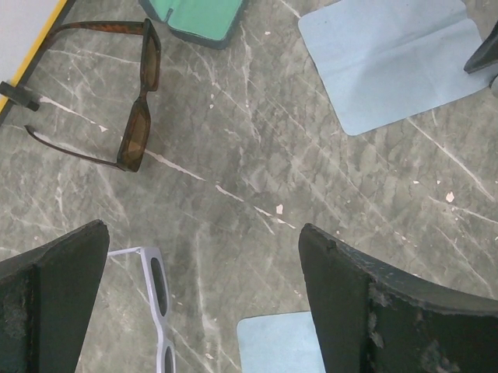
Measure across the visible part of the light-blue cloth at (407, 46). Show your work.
Physical span ≈ 14.0 cm
Opposite edges: (322, 79), (472, 22)
Apparent span = √((472 - 322)² + (79 - 22)²) = 160 px
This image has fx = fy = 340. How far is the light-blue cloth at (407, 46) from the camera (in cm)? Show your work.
Depth = focal length · physical span / apparent span = 340 · 14.0 / 160 = 29.8 cm
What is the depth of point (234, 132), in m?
0.326
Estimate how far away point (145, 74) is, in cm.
31.1
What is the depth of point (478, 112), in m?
0.287
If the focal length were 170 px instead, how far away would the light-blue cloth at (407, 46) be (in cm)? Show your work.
Depth = focal length · physical span / apparent span = 170 · 14.0 / 160 = 14.9 cm
